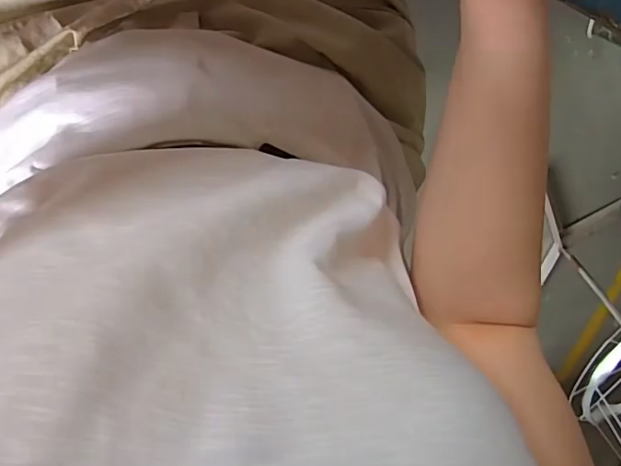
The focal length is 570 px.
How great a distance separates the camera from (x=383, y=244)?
0.297 metres

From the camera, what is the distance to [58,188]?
22.7cm

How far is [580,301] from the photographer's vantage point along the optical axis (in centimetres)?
188.0

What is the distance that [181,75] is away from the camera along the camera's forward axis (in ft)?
0.923

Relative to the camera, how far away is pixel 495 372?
27.4 centimetres

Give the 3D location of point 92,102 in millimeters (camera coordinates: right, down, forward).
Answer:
(-110, -69, 273)

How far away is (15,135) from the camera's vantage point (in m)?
0.277

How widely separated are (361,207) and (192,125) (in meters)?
0.095

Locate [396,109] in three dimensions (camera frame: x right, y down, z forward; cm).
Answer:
(6.2, -8.3, 38.0)

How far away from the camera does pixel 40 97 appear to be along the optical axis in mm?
275

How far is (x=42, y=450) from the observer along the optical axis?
0.116 metres

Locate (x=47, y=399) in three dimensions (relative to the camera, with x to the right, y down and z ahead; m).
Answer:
(-0.063, 0.042, 0.124)

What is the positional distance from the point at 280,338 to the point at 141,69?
0.567 feet

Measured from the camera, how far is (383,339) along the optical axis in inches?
7.26
